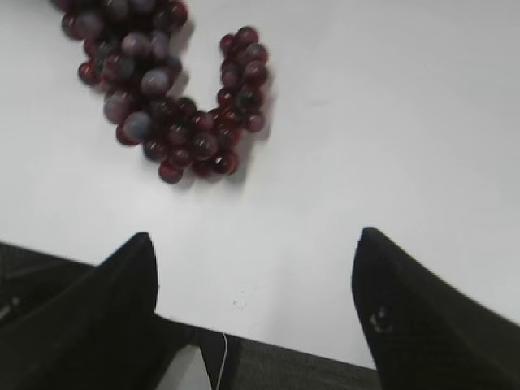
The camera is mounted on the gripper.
- How much does the wrist need to advance for the fingertips to be even with the grapes at column 166, row 106 (millimeters)?
- 157mm
- Is the grapes at column 166, row 106 within 30mm of the gripper's line of approach? (yes/no)
- no
